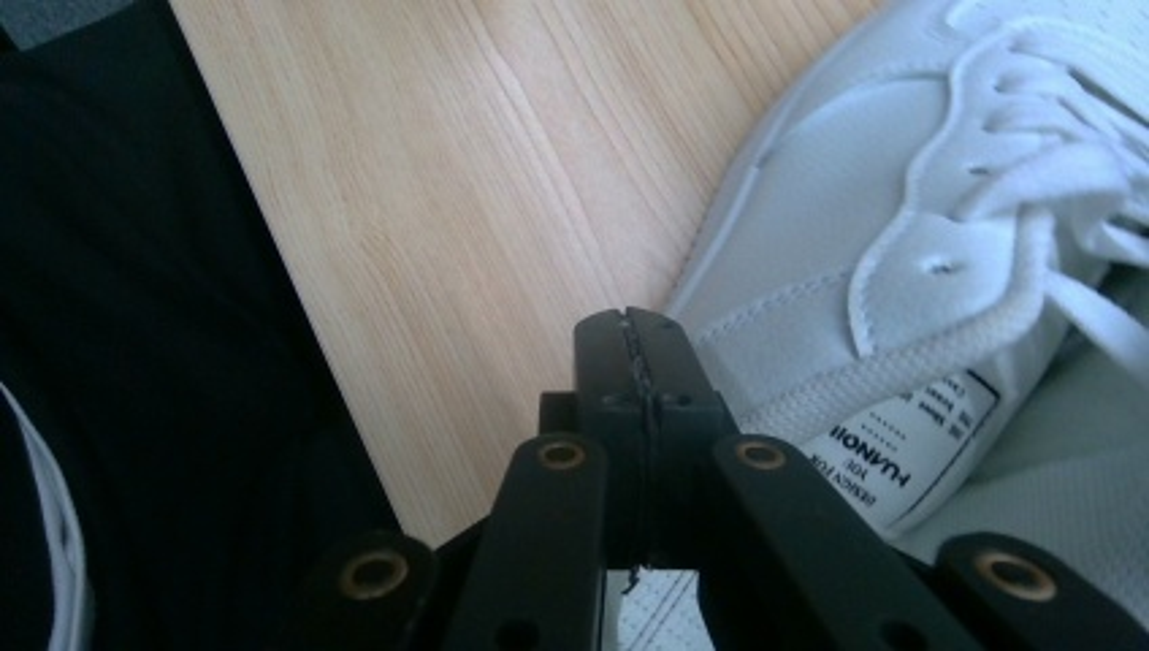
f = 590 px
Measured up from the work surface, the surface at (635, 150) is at 0.000 m.
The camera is 0.177 m above the work surface.
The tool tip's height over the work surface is 0.066 m.
